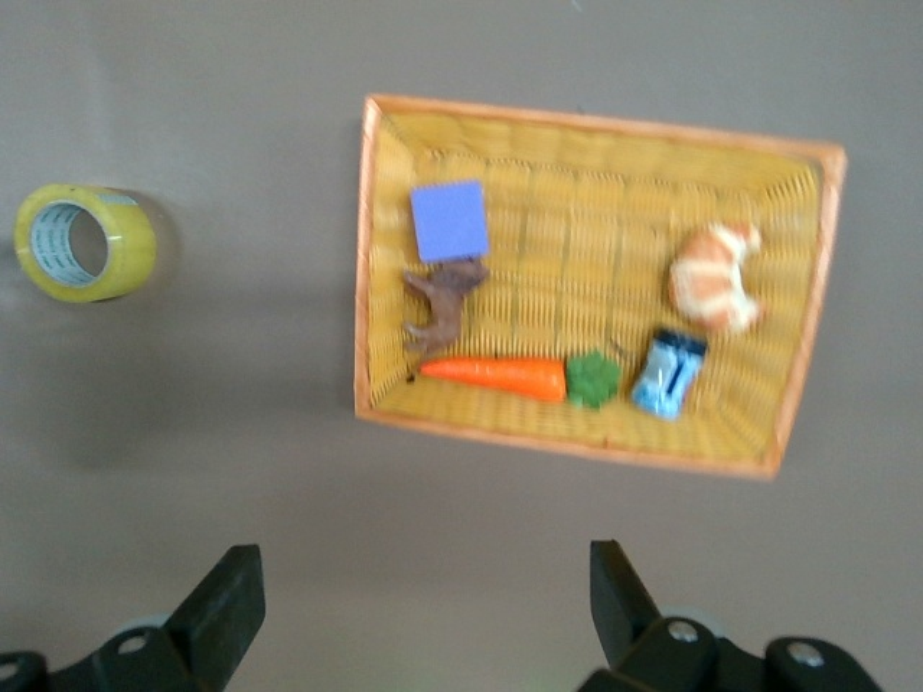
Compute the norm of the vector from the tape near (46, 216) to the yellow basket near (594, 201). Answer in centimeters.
52.0 centimeters
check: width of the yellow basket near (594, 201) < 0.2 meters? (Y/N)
N
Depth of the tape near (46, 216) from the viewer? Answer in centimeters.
52.7 centimeters
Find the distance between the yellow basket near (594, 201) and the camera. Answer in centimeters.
51.9 centimeters
